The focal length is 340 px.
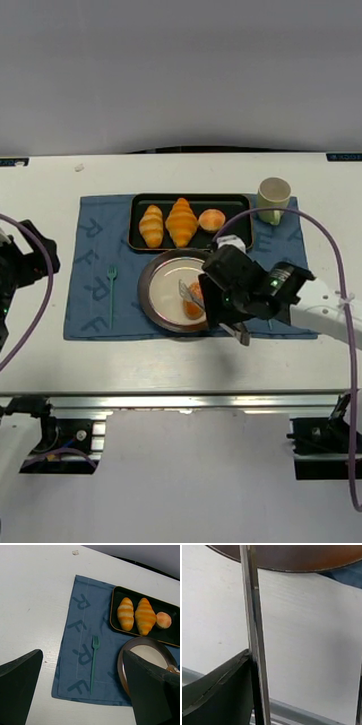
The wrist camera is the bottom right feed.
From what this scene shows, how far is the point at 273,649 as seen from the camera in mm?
291

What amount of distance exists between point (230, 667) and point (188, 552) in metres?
0.18

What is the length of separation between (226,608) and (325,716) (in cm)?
12.8

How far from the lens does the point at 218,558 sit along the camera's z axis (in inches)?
10.80

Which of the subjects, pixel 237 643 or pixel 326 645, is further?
pixel 237 643

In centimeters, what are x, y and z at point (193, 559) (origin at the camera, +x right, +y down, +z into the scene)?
(-6.1, -6.0, 28.0)

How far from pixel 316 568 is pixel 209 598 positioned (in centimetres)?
10.4

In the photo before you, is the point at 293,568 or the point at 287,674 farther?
the point at 287,674

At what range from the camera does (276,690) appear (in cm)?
30.6

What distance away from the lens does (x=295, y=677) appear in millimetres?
295

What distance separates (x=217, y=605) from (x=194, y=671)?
0.231 feet

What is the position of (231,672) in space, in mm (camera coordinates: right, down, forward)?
(-13, 13, 120)

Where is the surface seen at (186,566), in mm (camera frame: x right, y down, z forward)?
(-67, -56, 284)

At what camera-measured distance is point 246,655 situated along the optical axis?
0.14 metres

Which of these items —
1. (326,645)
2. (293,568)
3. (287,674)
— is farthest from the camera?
(287,674)

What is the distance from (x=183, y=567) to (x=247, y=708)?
7.11 inches

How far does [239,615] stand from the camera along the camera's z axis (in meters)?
0.29

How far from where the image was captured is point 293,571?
23.1 centimetres

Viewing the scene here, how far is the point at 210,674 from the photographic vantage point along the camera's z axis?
119 mm

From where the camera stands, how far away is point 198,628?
303mm

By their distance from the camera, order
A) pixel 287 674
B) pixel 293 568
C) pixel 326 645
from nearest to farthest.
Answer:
pixel 293 568 → pixel 326 645 → pixel 287 674

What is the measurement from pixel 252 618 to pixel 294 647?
0.137ft

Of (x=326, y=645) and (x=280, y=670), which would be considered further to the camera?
(x=280, y=670)
